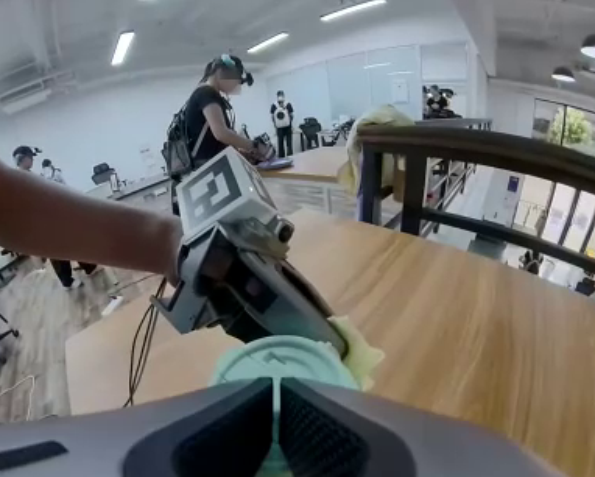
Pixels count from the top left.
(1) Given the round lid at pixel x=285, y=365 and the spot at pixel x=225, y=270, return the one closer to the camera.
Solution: The round lid at pixel x=285, y=365.
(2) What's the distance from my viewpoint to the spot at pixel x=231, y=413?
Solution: 6.9 cm.
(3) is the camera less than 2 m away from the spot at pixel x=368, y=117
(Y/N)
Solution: Y.
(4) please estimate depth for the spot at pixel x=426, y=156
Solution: 57.8 cm.
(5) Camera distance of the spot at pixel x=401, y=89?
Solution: 388.1 cm.
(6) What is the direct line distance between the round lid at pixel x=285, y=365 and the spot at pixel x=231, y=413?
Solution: 4.8 cm.
